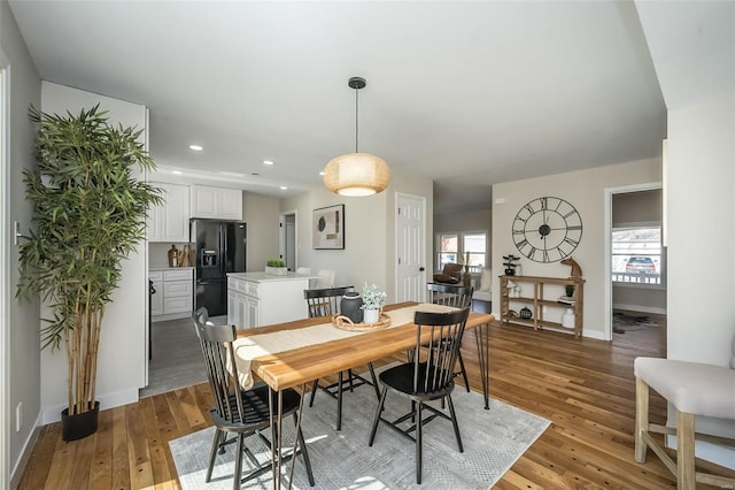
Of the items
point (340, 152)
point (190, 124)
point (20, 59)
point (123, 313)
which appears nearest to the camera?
point (20, 59)

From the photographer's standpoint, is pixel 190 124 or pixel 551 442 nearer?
pixel 551 442

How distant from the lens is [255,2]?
4.91 feet

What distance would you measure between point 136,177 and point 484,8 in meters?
2.67

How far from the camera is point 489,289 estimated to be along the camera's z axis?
328 inches

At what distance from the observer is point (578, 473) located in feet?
5.73

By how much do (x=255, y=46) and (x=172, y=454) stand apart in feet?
8.12

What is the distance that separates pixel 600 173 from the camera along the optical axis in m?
4.45

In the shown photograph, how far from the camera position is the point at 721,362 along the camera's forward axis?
183 cm

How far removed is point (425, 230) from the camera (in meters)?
5.36

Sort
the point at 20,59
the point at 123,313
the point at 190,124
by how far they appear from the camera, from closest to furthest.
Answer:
the point at 20,59
the point at 123,313
the point at 190,124

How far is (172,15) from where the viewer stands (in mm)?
1579

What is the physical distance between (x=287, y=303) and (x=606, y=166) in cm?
476

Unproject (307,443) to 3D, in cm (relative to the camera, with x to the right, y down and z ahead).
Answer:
(-39, 128, 201)

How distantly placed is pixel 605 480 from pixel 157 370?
3.71 m

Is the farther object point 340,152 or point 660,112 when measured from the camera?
point 340,152

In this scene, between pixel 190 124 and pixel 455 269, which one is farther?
pixel 455 269

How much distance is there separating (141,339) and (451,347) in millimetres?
2456

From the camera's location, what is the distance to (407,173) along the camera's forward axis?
483cm

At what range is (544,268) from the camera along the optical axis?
16.4 feet

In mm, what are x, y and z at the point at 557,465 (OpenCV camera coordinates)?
(1108, 1282, 1814)

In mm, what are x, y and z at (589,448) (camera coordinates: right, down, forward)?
(1404, 1281, 1967)

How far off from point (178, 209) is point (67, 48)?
12.6 feet
